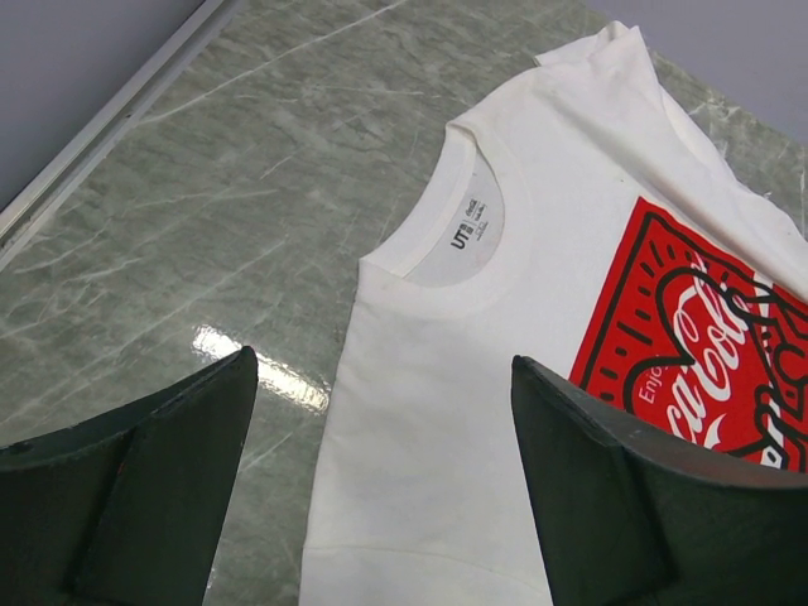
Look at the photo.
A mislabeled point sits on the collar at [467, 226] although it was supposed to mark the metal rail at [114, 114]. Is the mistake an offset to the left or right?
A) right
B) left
A)
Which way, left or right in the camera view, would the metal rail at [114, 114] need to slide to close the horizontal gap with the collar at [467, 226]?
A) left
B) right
B)
